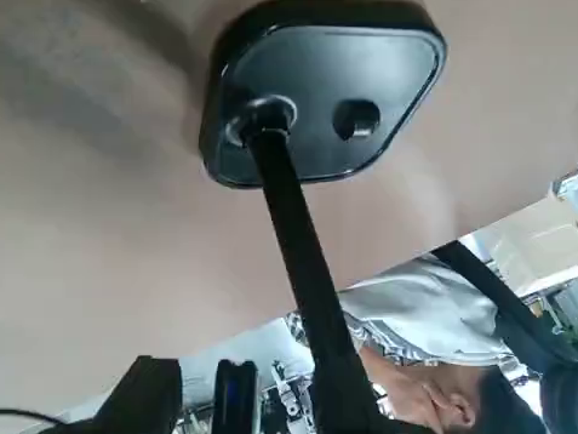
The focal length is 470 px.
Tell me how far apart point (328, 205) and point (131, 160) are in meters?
0.181

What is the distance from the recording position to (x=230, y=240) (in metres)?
0.393

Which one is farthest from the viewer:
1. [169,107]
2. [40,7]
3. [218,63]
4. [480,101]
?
[480,101]

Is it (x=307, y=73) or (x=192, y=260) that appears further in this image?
(x=192, y=260)

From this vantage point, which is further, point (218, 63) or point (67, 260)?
point (67, 260)

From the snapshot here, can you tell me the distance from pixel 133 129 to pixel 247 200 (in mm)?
119

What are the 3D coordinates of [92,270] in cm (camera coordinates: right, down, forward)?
(-15.3, 4.2, 36.0)

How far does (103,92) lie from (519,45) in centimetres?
24.1

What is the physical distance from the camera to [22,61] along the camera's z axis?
0.614 feet

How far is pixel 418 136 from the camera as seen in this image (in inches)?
13.52

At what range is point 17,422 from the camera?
27.21 inches

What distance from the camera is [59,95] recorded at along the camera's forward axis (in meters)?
0.207

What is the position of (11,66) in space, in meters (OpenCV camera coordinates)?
(-0.112, -0.061, 0.187)

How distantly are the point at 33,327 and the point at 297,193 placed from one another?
326mm

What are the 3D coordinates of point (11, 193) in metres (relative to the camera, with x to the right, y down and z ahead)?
(-0.152, -0.013, 0.252)

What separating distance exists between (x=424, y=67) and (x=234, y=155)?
11.2 centimetres

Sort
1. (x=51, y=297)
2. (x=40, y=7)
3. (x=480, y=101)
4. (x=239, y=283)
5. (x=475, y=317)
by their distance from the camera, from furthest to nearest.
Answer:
(x=475, y=317)
(x=239, y=283)
(x=51, y=297)
(x=480, y=101)
(x=40, y=7)

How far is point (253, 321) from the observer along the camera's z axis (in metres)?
0.641

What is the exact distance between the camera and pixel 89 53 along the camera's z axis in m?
0.195

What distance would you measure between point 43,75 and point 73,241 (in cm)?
14.8

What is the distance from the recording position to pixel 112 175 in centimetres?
26.8

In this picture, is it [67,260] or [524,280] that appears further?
[524,280]

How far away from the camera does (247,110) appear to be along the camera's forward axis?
0.232 metres
